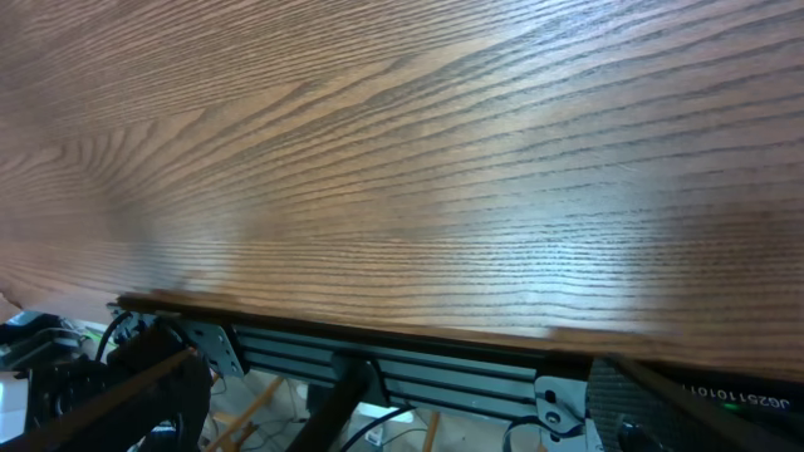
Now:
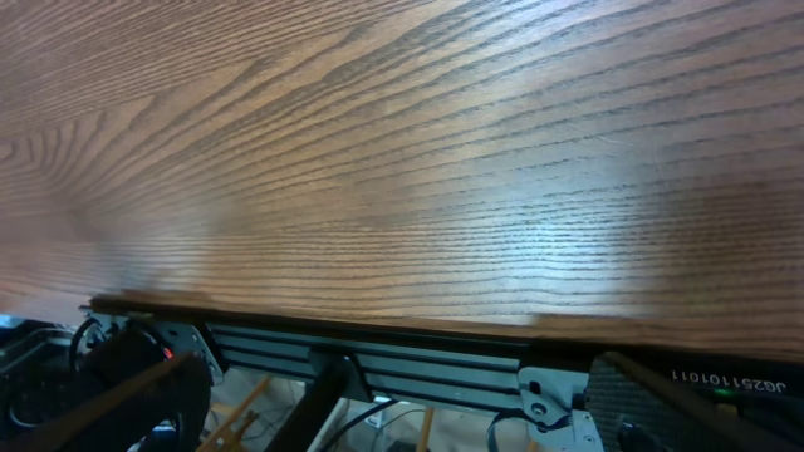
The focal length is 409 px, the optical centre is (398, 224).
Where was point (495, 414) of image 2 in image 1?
[509, 423]
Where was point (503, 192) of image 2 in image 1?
[527, 211]
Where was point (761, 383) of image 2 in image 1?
[766, 399]
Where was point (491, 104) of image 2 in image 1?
[521, 131]
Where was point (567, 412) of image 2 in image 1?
[580, 421]
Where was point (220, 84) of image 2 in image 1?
[269, 102]
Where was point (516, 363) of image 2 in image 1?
[533, 373]
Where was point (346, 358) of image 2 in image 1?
[367, 363]
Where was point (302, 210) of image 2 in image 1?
[335, 220]
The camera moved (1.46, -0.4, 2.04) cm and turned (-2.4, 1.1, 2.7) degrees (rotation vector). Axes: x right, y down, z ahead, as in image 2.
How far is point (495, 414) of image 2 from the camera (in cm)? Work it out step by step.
Same point in image 1: (509, 423)
Lens distortion: small
Without the rotation = (509, 423) rotated by (2.4, -1.1, -2.7) degrees = (507, 396)
Shift in y = 396 − 414 = -18 px
Pixels from centre = 396 − 224 = 172 px
Depth = (focal length × move down − pixels from centre × move ahead) ÷ shift = (409 × (-0.4) − 172 × 2.04) ÷ (-18) = (-163.6 − 350.88) ÷ (-18) = -514.48 ÷ (-18) = 28.6 cm
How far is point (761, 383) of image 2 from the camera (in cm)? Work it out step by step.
Same point in image 1: (766, 399)
Lens distortion: small
Without the rotation = (766, 399) rotated by (2.4, -1.1, -2.7) degrees = (754, 360)
Shift in y = 360 − 383 = -23 px
Pixels from centre = 360 − 224 = 136 px
Depth = (focal length × move down − pixels from centre × move ahead) ÷ shift = (409 × (-0.4) − 136 × 2.04) ÷ (-23) = (-163.6 − 277.44) ÷ (-23) = -441.04 ÷ (-23) = 19.2 cm
